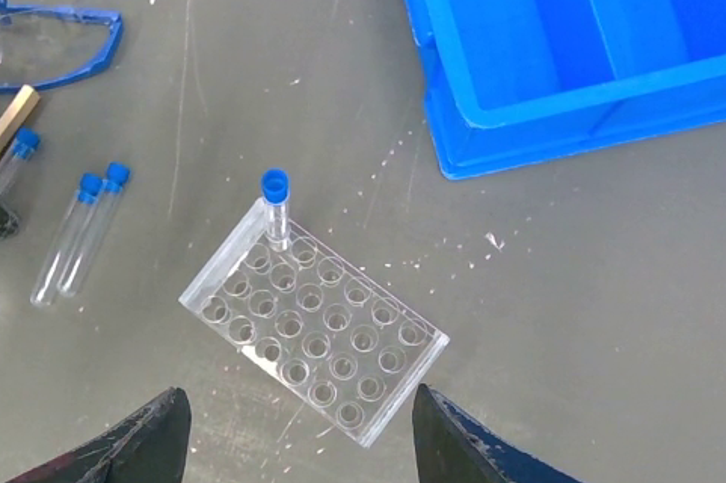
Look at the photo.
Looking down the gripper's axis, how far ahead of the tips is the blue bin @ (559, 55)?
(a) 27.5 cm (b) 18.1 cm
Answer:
(a) 27.5 cm
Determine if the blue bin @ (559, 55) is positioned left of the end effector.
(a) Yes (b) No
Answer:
(b) No
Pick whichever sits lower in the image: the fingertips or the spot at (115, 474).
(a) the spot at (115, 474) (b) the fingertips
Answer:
(a) the spot at (115, 474)
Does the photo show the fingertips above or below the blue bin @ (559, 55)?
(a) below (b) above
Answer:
(a) below
